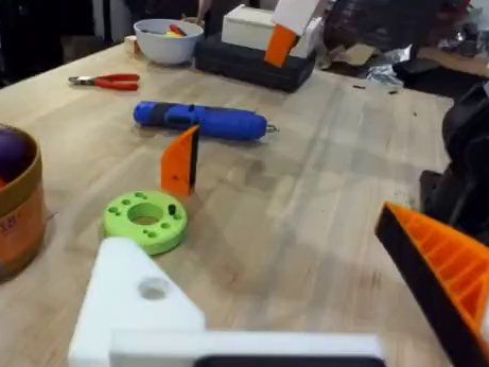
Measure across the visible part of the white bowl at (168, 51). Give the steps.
True size ≈ 12.3 cm
Edge pixels: (138, 41), (196, 41)
Size in pixels = 196 − 138 = 58 px
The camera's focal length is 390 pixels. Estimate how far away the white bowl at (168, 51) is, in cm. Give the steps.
Distance from the camera = focal length × true size ÷ size in pixels = 390 × 12.3 ÷ 58 = 82.7 cm
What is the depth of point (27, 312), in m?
0.324
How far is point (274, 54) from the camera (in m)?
0.385
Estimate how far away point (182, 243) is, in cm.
40.7
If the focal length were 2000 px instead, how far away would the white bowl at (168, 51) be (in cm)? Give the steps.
Distance from the camera = focal length × true size ÷ size in pixels = 2000 × 12.3 ÷ 58 = 424.1 cm
